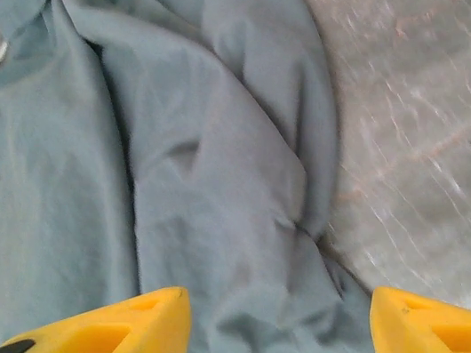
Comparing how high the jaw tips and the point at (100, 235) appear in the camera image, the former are lower.
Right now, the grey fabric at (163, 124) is 23.4 centimeters from the gripper tips.
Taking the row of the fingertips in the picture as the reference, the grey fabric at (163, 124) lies above it.
